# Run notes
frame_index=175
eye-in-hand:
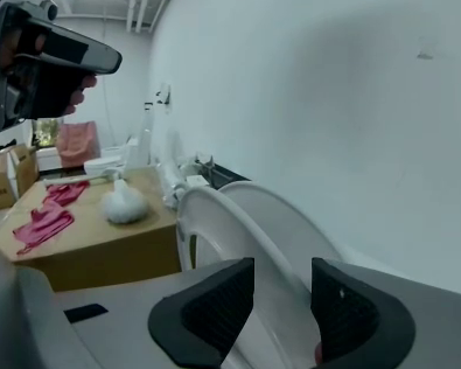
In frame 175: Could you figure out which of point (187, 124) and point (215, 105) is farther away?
point (187, 124)
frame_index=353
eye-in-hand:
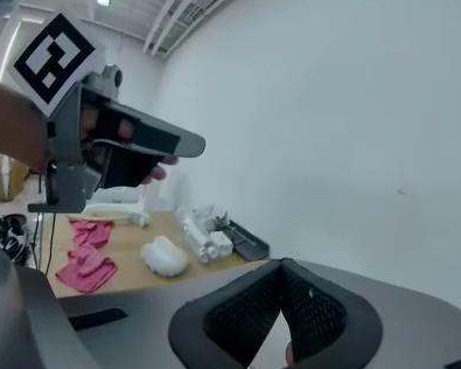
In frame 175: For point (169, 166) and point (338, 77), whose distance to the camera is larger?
point (169, 166)
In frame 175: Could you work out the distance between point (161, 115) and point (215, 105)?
about 123.4 cm
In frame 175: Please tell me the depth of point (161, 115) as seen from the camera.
about 172.1 cm
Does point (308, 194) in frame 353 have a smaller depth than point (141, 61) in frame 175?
yes
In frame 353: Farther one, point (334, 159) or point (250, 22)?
point (250, 22)
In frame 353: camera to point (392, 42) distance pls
about 29.2 cm
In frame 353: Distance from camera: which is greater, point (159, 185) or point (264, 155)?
point (159, 185)
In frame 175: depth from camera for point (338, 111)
about 27.7 cm
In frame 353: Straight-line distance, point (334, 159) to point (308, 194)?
about 14.6 cm
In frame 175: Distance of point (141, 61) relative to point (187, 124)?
about 283.6 cm
